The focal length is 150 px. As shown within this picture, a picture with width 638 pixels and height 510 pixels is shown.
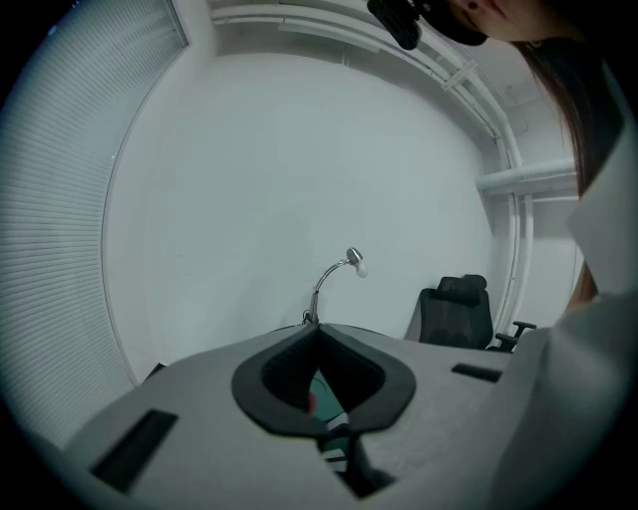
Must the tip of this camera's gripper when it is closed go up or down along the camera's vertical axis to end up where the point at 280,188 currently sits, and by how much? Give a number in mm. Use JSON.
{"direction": "up", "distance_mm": 415}

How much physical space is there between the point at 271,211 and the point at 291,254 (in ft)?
0.860

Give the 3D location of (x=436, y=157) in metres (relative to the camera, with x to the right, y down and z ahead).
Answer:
(1.041, -0.841, 0.985)

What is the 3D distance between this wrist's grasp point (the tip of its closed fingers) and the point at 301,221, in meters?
0.759

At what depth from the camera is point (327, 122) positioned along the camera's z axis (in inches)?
31.79

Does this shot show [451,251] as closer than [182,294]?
No

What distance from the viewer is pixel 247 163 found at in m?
0.739

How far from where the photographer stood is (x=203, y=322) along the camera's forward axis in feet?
2.468

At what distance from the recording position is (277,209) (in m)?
0.796

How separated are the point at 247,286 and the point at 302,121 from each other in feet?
3.539

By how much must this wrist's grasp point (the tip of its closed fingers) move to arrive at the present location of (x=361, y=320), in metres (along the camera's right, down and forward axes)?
(0.275, 0.381, 0.794)

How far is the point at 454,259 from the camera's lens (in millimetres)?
1043

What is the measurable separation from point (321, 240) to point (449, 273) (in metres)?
1.136

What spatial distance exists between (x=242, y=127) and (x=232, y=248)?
754mm

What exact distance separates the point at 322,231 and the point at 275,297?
1.525 feet

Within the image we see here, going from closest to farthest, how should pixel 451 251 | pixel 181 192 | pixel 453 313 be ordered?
pixel 181 192 → pixel 453 313 → pixel 451 251

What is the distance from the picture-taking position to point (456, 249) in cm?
104.7

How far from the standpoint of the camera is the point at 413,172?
3.092ft

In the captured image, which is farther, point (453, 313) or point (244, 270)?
point (453, 313)

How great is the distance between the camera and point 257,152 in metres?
0.744

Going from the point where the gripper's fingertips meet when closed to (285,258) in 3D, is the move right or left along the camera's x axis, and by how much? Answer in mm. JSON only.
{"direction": "left", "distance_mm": 186}

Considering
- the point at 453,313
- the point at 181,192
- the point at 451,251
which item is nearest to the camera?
the point at 181,192

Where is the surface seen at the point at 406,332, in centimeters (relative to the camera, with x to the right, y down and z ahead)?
(67.2, 60.1, 96.8)

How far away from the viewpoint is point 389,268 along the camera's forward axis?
36.60 inches

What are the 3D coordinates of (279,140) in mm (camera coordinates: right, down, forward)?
(-227, -674, 763)

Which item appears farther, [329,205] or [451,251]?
[451,251]

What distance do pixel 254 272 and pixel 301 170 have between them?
2.098 ft
